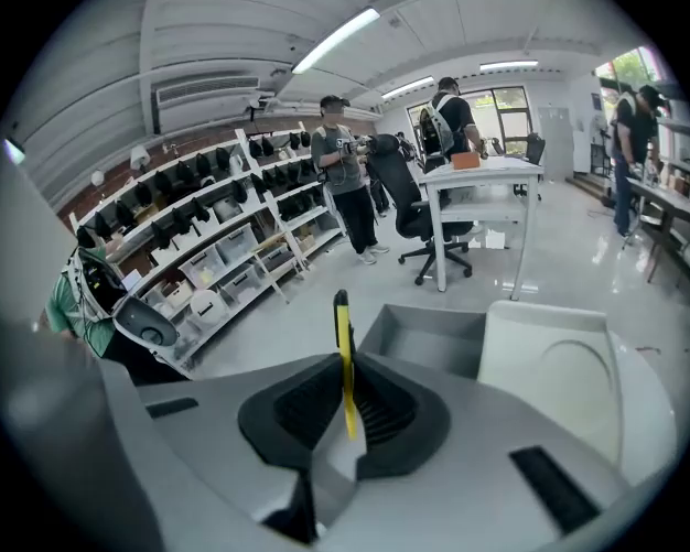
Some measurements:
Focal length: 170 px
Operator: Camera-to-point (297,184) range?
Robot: 2.19 meters
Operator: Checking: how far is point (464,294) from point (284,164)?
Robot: 2.51 meters
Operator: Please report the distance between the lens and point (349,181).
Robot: 1.44 meters
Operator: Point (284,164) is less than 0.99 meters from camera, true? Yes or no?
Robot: No
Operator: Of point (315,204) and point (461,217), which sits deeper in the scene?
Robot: Point (315,204)
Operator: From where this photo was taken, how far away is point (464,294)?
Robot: 1.01 meters
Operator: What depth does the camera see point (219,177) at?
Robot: 1.50 meters
